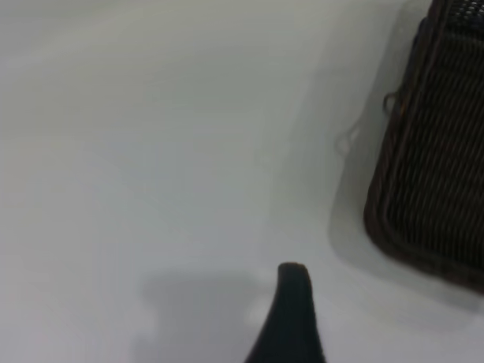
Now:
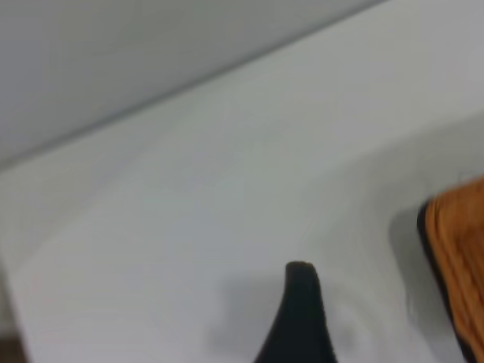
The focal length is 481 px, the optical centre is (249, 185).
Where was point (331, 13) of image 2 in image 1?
out of view
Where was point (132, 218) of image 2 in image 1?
[85, 64]
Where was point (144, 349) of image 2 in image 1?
[55, 223]
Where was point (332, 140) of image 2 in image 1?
[354, 44]
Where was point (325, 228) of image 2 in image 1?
[317, 142]
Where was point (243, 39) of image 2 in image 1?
out of view
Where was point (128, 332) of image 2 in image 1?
[41, 197]
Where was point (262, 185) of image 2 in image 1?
[257, 72]
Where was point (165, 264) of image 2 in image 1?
[112, 131]
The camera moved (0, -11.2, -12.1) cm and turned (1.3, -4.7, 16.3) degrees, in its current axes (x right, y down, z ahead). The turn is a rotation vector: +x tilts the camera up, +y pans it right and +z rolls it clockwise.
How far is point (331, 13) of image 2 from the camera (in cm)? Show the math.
In image 1: out of view, so can't triangulate
Depth ≈ 67.1 cm
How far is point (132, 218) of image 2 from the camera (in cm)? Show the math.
In image 1: (85, 64)
Lens distortion: small
With the camera's turn undone = (85, 64) rotated by (-1.3, 4.7, -16.3) degrees = (103, 122)
Shift in y = 122 - 218 = -96 px
Pixels from centre = 122 - 185 = -63 px
Depth = (focal length * move down - pixels from centre * move ahead) / shift = (481 * (-11.2) - (-63) * (-12.1)) / (-96) = (-5387.2 - 762.3) / (-96) = -6149.5 / (-96) = 64.1 cm
